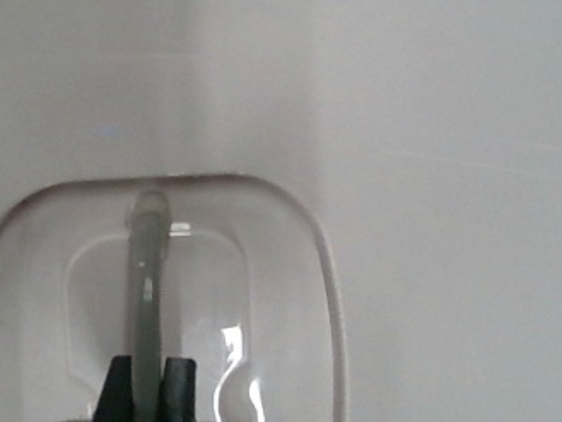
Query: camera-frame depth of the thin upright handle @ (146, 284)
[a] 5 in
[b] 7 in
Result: b
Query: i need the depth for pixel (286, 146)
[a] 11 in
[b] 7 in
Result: b
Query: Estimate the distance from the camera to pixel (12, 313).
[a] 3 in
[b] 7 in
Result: b
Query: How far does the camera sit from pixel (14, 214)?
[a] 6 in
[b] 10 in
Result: a
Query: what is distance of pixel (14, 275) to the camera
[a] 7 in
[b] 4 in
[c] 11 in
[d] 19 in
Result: a
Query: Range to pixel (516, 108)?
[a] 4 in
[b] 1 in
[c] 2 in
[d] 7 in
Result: d
